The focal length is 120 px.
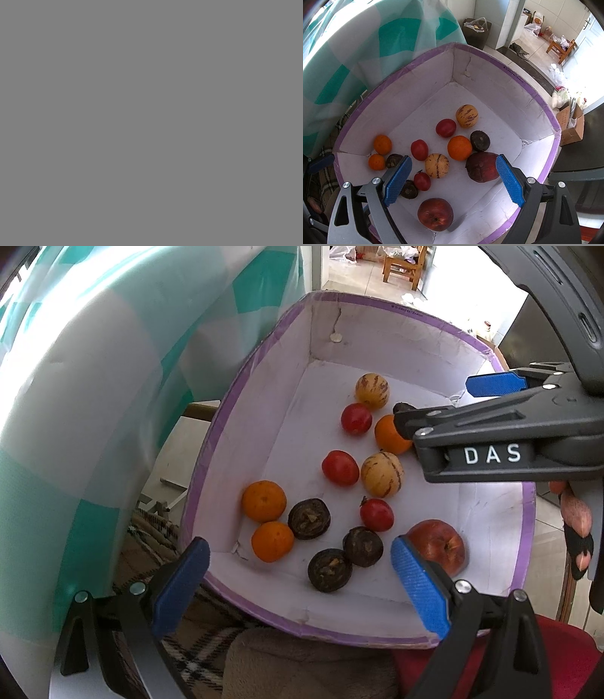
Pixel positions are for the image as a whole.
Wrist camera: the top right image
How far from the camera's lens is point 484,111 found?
0.25m

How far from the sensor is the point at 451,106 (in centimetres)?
25.7

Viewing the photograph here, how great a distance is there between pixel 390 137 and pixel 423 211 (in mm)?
166

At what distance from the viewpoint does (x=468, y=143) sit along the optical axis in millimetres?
197

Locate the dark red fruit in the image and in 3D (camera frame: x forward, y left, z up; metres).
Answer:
(481, 166), at (0.170, -0.044, -0.069)

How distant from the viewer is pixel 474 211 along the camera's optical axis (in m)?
0.17

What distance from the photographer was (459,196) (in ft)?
0.64

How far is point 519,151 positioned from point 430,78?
0.24 meters

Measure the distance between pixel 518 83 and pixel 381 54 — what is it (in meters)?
0.21

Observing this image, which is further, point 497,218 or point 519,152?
point 519,152

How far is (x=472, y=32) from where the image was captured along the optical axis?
0.71 meters

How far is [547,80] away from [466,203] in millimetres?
1326

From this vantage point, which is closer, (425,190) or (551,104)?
(425,190)

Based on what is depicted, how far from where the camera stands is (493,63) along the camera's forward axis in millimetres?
169

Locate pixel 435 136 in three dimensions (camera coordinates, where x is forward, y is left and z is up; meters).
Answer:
(0.235, 0.035, -0.028)

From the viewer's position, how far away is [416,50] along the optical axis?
0.480 ft

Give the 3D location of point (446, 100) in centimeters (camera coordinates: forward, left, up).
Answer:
(26.2, 1.6, 4.9)

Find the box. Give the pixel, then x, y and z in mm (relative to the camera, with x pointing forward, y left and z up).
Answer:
(492, 61), at (168, -63, 100)

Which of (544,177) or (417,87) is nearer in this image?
(544,177)
